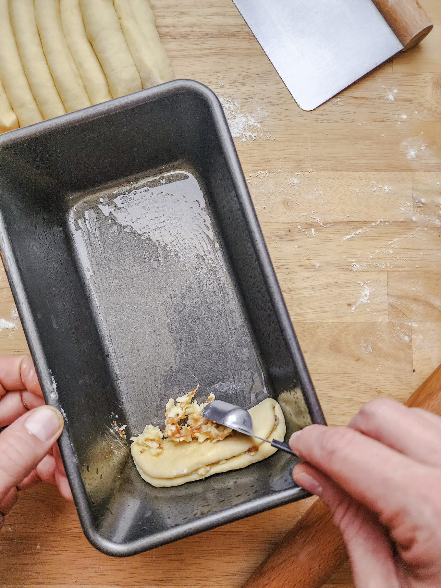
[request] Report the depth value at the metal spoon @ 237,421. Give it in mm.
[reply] 355 mm
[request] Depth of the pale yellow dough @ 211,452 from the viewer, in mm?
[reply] 352 mm
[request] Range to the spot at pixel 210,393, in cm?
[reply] 39.1 cm
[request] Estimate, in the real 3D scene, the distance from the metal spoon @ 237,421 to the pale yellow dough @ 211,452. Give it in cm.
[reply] 2.5 cm
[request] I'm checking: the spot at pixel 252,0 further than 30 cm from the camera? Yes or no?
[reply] Yes
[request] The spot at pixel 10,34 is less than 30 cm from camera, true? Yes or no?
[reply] No
